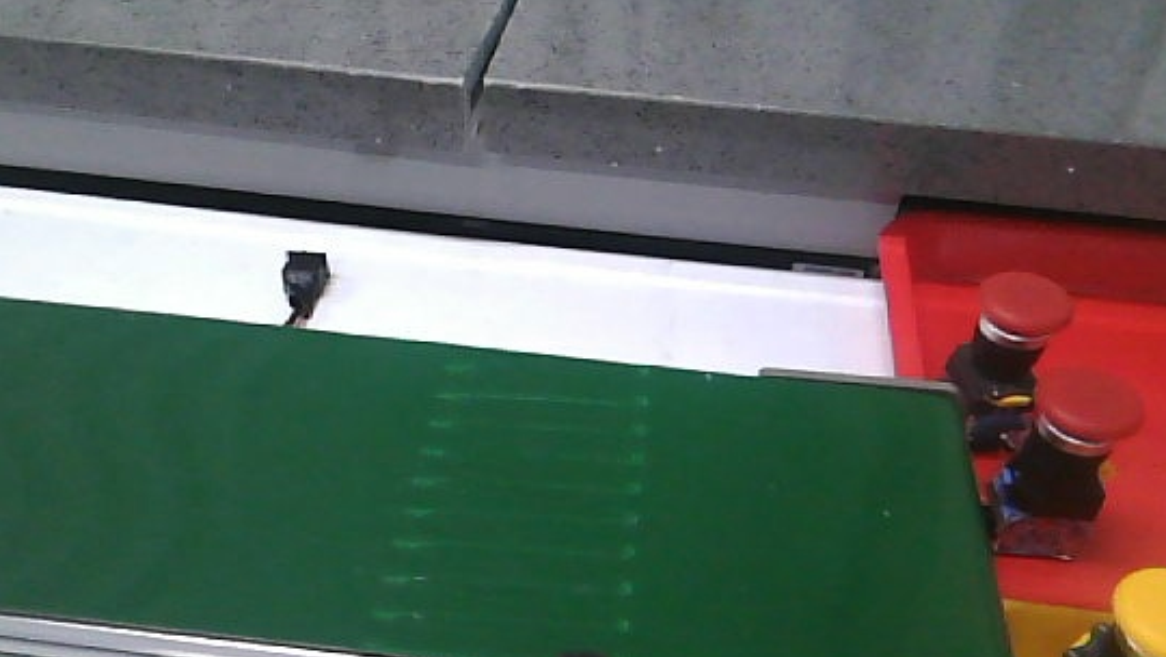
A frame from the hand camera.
Give me the width of the red button seen at (1026, 305), please.
Just about 3.6 centimeters.
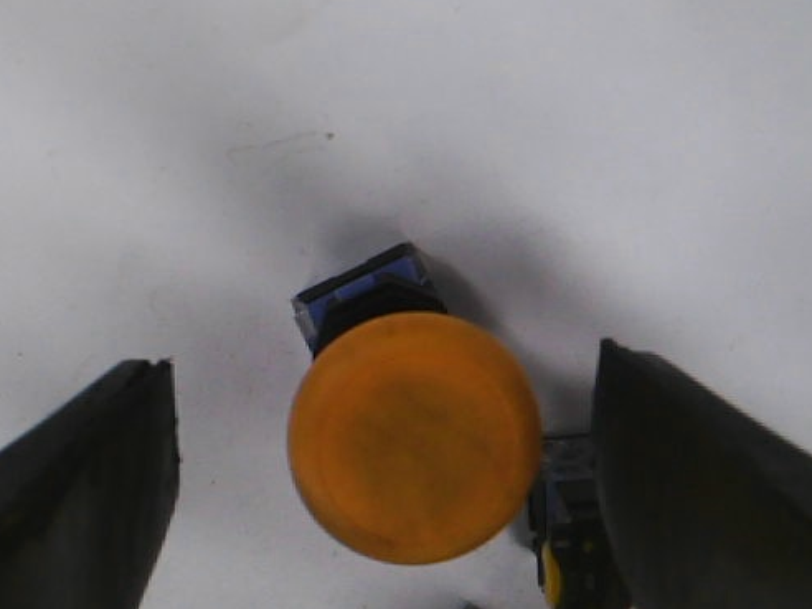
Give me the width of the yellow button seen at (416, 433), please.
Just about 3.8 centimeters.
